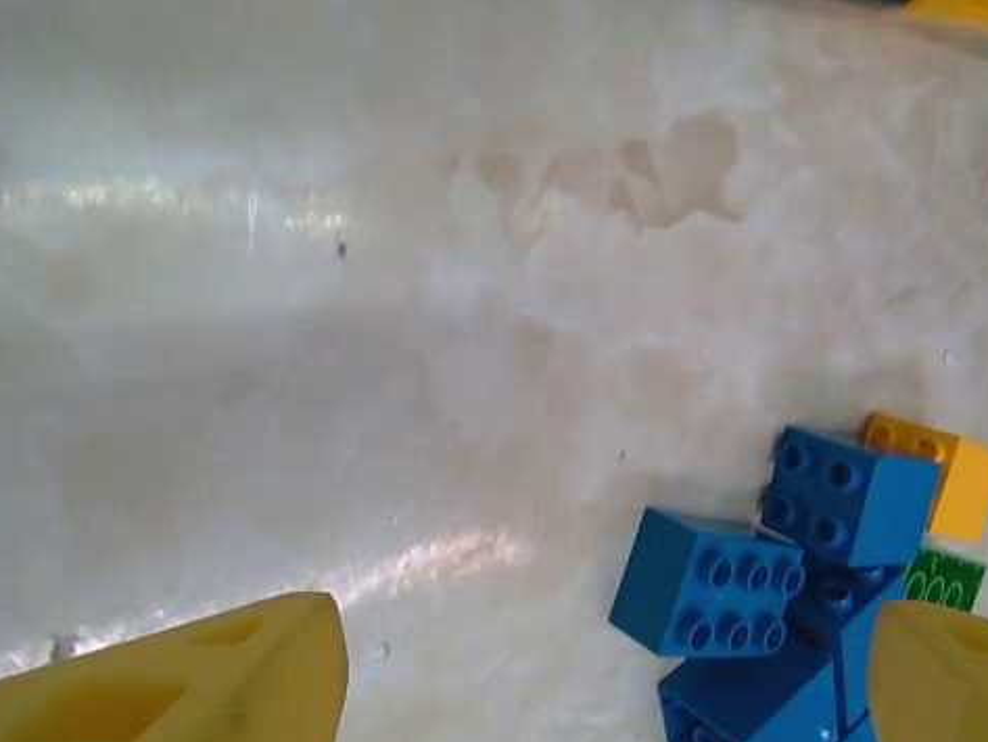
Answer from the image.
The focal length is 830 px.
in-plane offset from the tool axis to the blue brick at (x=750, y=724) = 37 mm to the right, then 110 mm down
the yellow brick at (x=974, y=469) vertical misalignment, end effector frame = 80 mm down
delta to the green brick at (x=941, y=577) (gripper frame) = 117 mm to the right, then 129 mm down, then 152 mm forward
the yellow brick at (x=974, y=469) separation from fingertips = 206 mm
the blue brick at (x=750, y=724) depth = 211 mm
